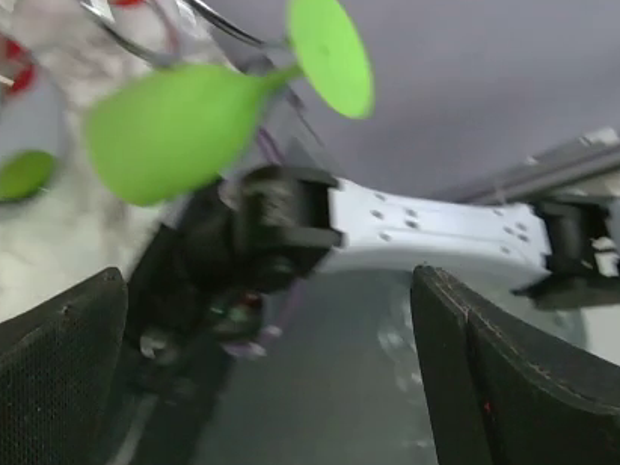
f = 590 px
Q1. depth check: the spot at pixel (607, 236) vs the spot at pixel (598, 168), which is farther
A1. the spot at pixel (598, 168)

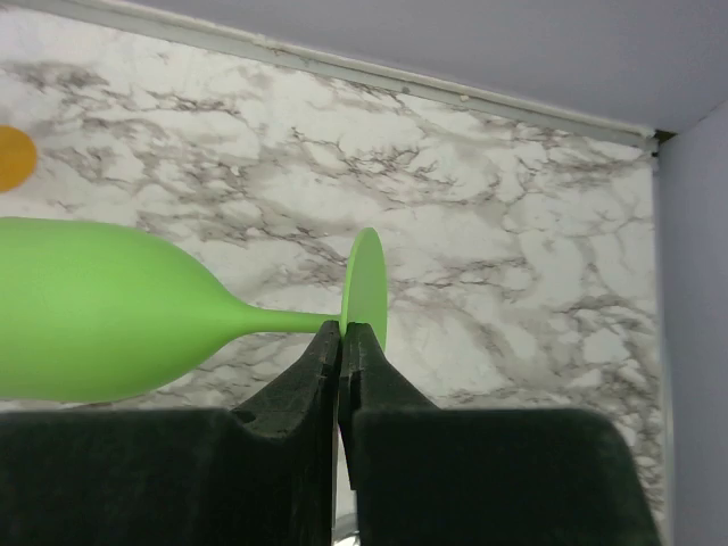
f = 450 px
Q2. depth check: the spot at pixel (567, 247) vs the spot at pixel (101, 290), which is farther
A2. the spot at pixel (567, 247)

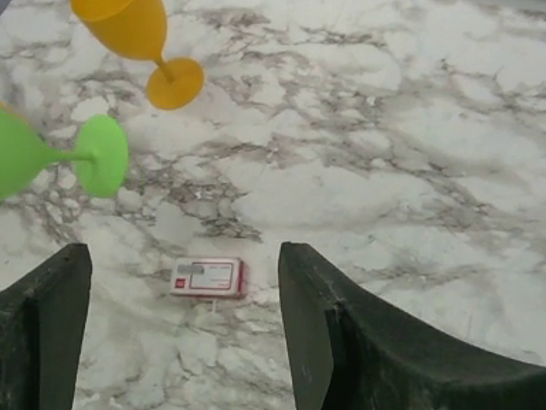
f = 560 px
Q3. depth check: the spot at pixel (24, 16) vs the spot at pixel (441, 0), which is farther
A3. the spot at pixel (24, 16)

